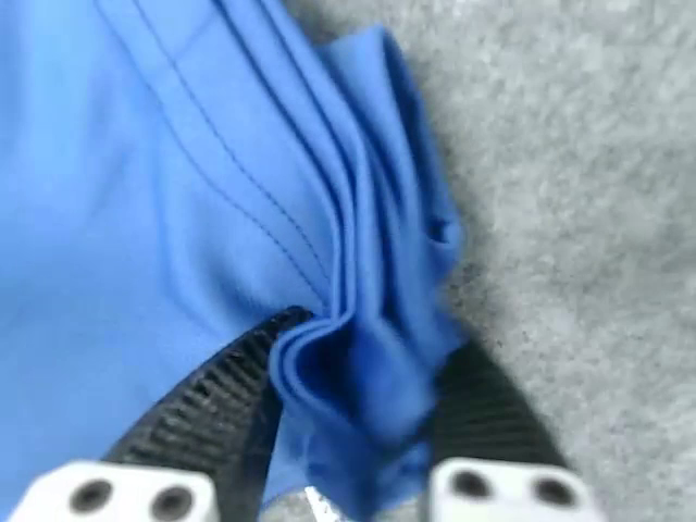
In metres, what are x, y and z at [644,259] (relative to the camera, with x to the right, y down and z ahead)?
(0.063, 0.001, 0.103)

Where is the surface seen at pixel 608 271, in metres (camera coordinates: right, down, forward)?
(0.056, 0.003, 0.105)

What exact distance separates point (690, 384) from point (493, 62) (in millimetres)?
87

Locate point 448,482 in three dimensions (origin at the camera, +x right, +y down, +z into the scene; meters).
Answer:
(0.016, 0.035, 0.076)

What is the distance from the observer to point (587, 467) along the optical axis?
5.01 inches

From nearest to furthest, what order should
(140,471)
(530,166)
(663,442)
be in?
1. (140,471)
2. (530,166)
3. (663,442)

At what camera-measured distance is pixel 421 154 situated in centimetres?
9.7

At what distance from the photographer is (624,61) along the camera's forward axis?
0.09 metres

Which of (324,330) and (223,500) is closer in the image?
(223,500)

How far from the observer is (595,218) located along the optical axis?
10.0cm

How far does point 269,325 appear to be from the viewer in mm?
115

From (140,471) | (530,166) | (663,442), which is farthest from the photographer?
(663,442)

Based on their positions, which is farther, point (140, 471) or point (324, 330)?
point (324, 330)

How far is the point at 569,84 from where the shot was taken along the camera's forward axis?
9.1 cm

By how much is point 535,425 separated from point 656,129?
0.06 metres

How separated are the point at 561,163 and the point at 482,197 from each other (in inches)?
0.63

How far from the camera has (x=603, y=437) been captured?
0.12 metres

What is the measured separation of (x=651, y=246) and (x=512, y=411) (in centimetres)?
4.6

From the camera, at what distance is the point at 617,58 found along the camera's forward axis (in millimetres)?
88

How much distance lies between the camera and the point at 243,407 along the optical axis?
3.72 inches

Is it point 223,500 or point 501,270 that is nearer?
point 223,500

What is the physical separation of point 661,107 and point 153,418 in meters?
0.11
